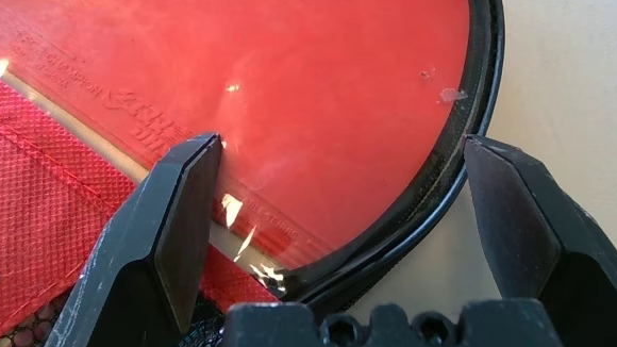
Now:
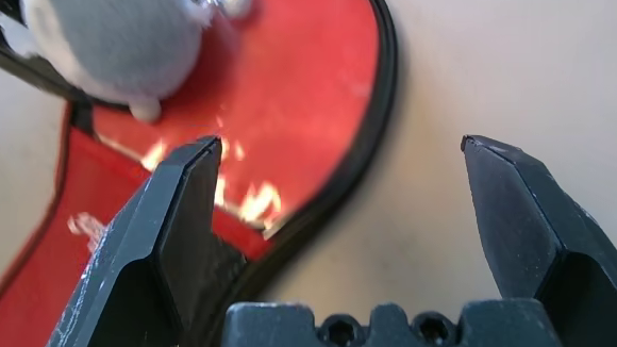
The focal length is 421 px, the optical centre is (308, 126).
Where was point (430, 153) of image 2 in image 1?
hidden
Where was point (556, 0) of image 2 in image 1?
out of view
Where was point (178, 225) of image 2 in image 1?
on the gripper
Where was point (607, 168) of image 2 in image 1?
out of view
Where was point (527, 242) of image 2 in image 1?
on the gripper
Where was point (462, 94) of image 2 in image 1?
[587, 98]
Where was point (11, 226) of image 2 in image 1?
out of view
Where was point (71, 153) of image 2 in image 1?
out of view
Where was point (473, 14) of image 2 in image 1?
out of view
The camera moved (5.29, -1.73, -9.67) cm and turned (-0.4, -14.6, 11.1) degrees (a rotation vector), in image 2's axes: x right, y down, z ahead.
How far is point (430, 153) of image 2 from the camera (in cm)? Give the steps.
Same point in image 1: hidden, so can't triangulate
Depth ≈ 21.4 cm
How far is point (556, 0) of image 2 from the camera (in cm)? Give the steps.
Same point in image 1: out of view, so can't triangulate
Depth ≈ 22.4 cm
